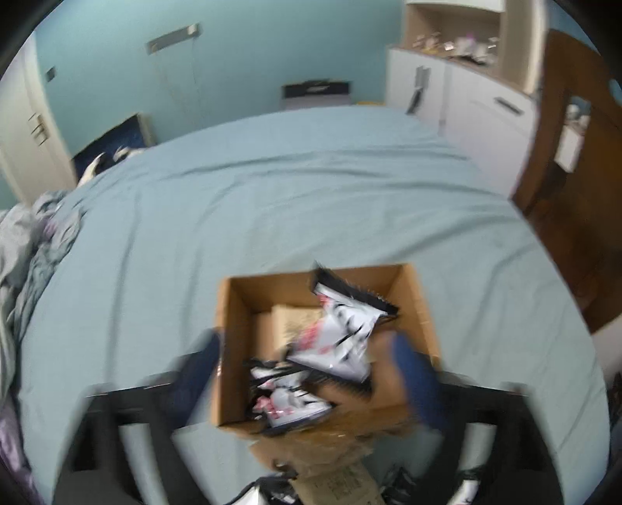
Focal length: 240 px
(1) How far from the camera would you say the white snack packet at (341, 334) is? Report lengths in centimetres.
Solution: The white snack packet at (341, 334) sits about 18.7 cm away.
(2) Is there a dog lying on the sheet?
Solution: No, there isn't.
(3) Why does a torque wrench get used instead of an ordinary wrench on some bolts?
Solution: It lets you tighten a bolt to a set torque so it is neither too loose nor too tight.
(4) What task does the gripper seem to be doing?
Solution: It seems to be moving small packets into or out of an open box.
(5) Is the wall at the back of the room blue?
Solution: Yes, the back wall is a light blue.
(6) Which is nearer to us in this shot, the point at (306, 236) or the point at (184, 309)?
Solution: The point at (184, 309) is closer.
